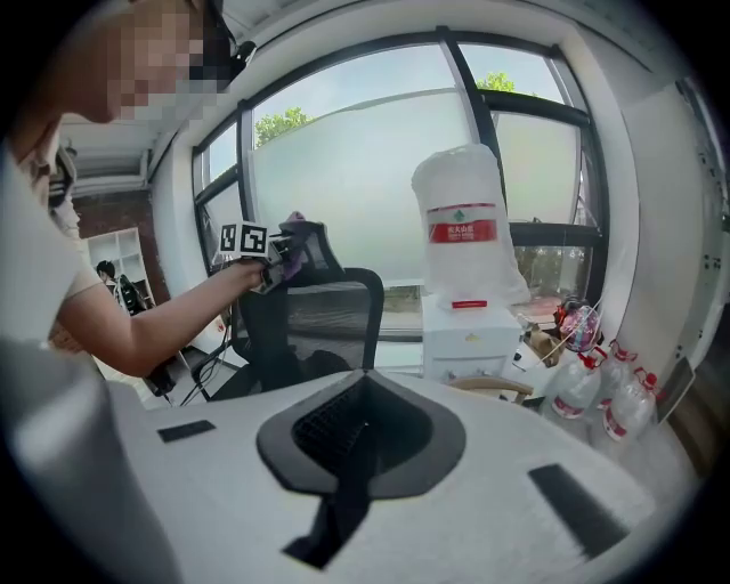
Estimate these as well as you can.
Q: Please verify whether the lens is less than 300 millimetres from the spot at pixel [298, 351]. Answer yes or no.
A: No
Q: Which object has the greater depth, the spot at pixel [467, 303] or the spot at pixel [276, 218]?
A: Between the spot at pixel [467, 303] and the spot at pixel [276, 218], the one lying at greater depth is the spot at pixel [276, 218].
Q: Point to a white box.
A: [471, 333]
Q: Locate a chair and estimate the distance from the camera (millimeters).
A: [332, 321], 482 millimetres
